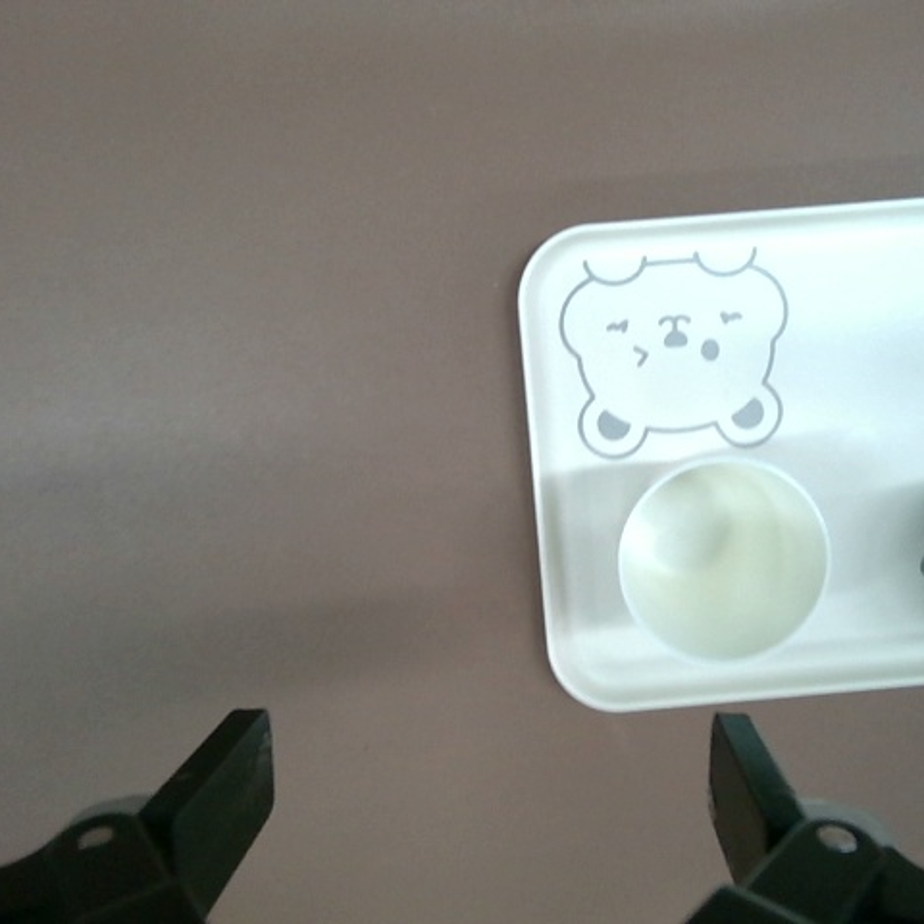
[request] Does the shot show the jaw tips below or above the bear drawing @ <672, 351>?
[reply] below
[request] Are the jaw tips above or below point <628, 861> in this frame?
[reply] above
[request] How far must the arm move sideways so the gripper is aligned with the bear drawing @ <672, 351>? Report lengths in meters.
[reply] 0.07 to the right
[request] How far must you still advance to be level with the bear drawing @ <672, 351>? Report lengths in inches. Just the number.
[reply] 7
